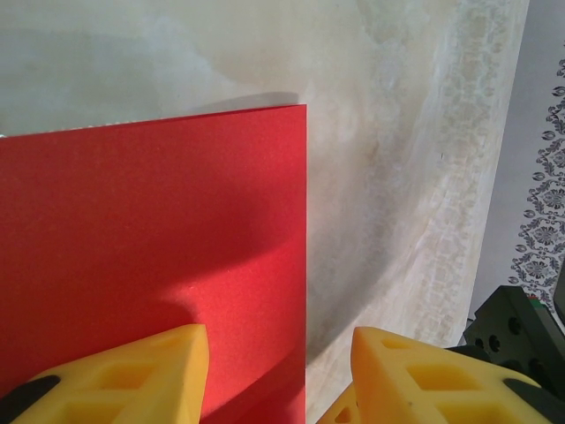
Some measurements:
distance left right from fingers to the red sheet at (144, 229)?
A: 3.0 cm to the left
B: 3.0 cm to the right
A: 3.0 cm to the left
how far is the red sheet off the gripper line vertically in the hand cam
A: 3.5 cm down
B: 3.5 cm up
B: 3.5 cm up
So how far away from us is the red sheet in this picture?
A: 12.5 cm
B: 7.7 cm
C: 32.9 cm
D: 20.3 cm
B: 7.7 cm
